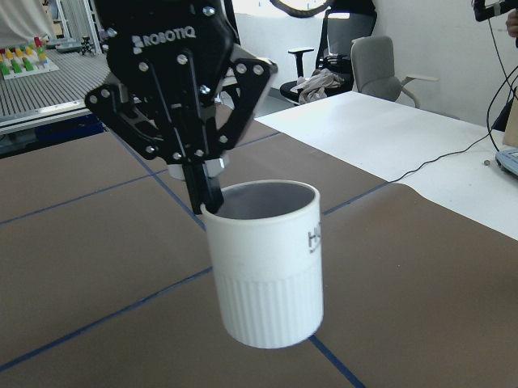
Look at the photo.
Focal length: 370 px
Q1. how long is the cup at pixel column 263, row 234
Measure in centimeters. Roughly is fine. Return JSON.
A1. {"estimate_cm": 12}

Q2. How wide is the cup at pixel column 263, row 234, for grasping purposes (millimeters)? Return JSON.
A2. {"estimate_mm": 75}

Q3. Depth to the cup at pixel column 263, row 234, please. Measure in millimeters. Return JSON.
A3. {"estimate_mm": 232}

